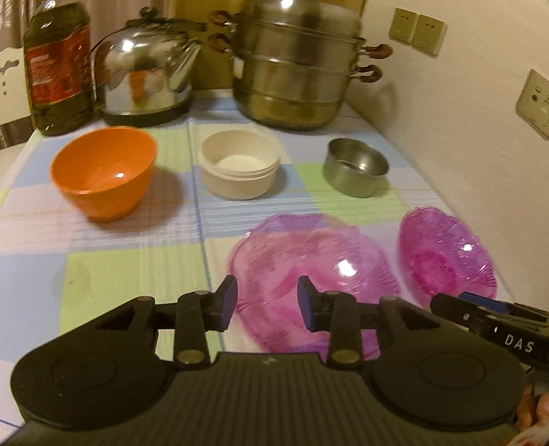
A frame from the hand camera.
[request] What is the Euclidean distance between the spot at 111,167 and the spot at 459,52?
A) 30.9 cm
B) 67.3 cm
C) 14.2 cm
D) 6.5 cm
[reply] B
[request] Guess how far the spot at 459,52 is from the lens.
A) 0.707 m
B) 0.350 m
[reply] B
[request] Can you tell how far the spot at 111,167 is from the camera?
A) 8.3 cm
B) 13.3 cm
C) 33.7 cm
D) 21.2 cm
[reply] C
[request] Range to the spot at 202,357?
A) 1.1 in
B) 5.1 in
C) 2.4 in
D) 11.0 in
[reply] C
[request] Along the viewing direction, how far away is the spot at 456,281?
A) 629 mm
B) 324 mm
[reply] B
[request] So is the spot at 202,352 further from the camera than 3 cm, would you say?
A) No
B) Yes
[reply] B
